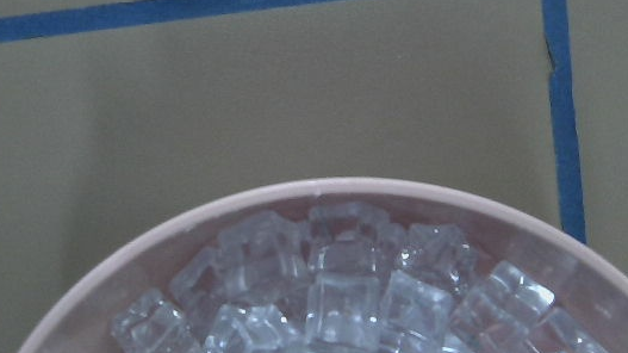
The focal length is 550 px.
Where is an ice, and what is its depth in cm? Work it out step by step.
Location: (342, 302)
Edge pixels: (340, 352), (347, 276)
Size in pixels = √((347 - 340)² + (352 - 276)²) = 76 px
Real size ≈ 2.4 cm
Depth = focal length × real size / size in pixels = 550 × 2.4 / 76 = 17.4 cm
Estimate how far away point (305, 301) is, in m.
0.18
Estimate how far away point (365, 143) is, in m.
0.23
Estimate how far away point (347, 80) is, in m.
0.23
